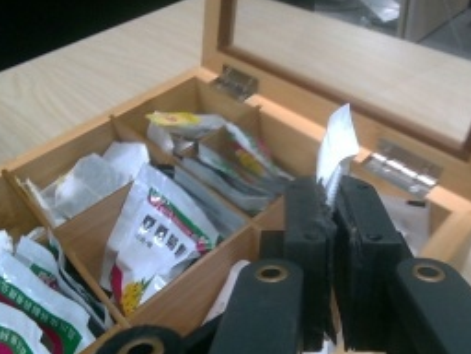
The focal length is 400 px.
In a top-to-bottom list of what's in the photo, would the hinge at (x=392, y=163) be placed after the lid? yes
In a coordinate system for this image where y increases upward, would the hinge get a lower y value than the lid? yes
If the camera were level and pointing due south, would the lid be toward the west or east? west
